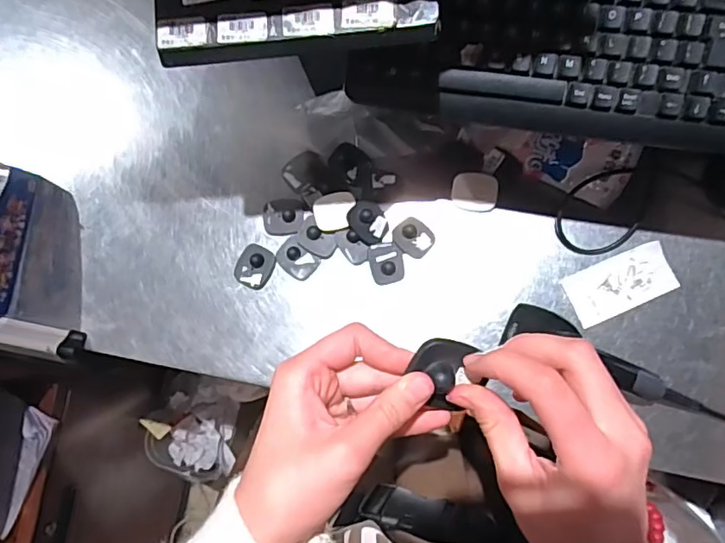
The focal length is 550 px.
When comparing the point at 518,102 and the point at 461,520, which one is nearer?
the point at 461,520

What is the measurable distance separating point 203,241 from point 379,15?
358 mm

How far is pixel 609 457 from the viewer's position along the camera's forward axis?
0.242 m

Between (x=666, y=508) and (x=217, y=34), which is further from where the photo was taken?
(x=666, y=508)

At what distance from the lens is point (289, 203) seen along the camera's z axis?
622 millimetres

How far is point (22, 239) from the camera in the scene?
2.141ft

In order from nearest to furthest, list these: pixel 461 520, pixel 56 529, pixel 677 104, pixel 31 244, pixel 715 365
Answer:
pixel 461 520 < pixel 677 104 < pixel 715 365 < pixel 31 244 < pixel 56 529

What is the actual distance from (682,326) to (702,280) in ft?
0.176

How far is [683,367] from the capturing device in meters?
0.564

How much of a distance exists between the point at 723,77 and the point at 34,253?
28.72 inches

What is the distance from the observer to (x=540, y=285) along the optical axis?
59.7 cm

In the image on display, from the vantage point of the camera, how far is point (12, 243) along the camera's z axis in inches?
25.14

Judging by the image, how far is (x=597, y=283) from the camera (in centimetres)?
57.9

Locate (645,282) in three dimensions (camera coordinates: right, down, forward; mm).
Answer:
(296, 12, 572)

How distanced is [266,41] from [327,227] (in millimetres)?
250

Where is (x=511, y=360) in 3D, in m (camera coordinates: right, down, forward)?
(0.070, 0.042, 0.259)

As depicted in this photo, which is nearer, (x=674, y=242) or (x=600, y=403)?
(x=600, y=403)

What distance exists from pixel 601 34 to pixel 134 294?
1.780 feet

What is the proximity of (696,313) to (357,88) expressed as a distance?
417 mm

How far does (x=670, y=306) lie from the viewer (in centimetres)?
57.1

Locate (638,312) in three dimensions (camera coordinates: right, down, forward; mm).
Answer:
(289, 43, 574)

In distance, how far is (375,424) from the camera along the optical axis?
0.269m

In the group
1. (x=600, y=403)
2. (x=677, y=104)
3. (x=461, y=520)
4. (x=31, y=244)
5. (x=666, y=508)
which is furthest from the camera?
(x=666, y=508)
